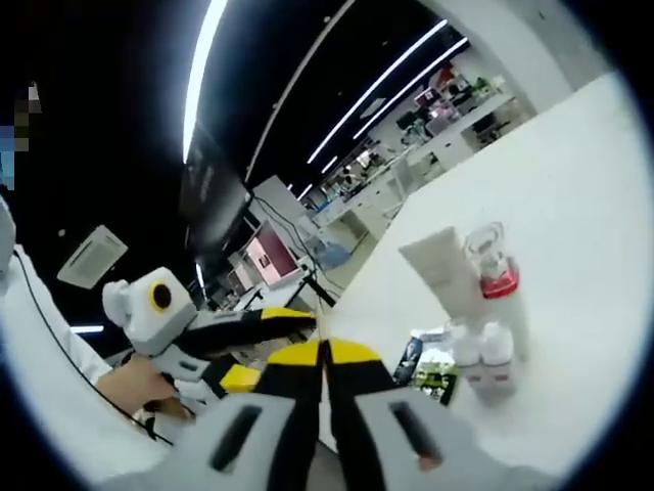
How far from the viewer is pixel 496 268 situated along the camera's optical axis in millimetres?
131

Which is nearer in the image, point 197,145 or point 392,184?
point 197,145

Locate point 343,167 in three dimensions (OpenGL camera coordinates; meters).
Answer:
(0.485, 1.989, -5.290)

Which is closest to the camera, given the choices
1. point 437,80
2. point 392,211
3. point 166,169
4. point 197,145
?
point 197,145

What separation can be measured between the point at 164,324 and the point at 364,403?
17.6cm

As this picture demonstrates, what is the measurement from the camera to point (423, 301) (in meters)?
0.383

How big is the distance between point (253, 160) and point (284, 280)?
3.509m

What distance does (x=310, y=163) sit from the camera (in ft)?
17.872

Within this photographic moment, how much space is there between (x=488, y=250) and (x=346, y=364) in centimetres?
13.6

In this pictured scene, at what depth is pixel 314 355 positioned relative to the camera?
0.088m

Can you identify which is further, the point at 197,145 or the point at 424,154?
the point at 424,154

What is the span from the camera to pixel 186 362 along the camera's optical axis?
0.403 feet

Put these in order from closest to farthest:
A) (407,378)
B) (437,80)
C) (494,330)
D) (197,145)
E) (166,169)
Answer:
(494,330)
(407,378)
(197,145)
(166,169)
(437,80)

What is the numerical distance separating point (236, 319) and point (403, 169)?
81.70 inches

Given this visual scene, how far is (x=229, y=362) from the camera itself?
0.408 ft

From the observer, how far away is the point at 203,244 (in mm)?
1030

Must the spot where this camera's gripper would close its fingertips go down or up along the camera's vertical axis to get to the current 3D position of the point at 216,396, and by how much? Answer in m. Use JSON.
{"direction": "down", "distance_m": 0.050}

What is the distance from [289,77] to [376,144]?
10.777 feet

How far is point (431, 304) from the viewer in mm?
355

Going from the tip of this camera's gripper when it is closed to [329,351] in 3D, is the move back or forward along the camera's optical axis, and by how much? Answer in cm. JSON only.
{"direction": "back", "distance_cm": 3.5}

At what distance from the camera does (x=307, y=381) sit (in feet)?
0.219

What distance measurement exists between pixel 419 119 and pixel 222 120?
13.327 ft

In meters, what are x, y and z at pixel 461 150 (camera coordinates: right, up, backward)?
(1.405, 0.962, -1.731)

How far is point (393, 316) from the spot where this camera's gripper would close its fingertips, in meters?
0.334

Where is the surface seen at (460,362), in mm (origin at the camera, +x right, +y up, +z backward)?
(118, -103, -138)

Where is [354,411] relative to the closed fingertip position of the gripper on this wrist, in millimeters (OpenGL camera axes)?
(-3, 5, 78)

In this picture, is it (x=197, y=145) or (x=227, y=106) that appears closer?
(x=197, y=145)
